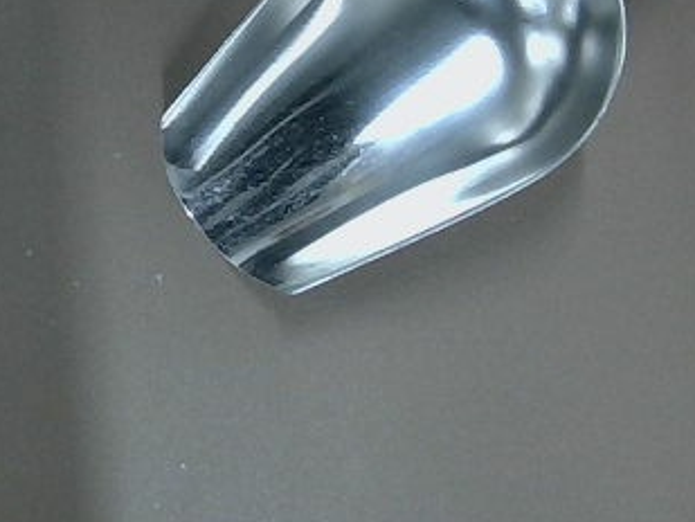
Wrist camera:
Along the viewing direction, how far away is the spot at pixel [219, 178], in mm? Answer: 333 mm
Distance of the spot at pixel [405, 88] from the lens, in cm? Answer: 32.4 cm
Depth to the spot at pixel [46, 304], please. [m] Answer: 0.341 m
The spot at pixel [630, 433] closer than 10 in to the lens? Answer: no
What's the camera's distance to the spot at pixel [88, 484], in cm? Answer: 34.9 cm
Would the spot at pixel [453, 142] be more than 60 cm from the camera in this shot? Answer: no
